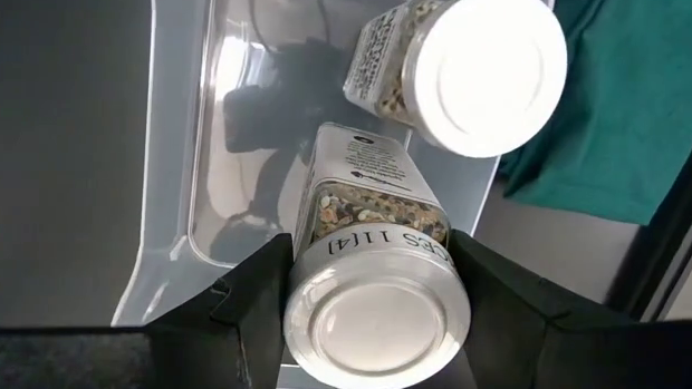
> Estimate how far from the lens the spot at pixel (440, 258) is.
Around 0.085 meters.
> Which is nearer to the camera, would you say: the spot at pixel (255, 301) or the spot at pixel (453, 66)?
The spot at pixel (255, 301).
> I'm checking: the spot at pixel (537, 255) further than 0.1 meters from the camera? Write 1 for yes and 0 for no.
1
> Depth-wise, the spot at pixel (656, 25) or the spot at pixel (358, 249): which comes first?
The spot at pixel (358, 249).
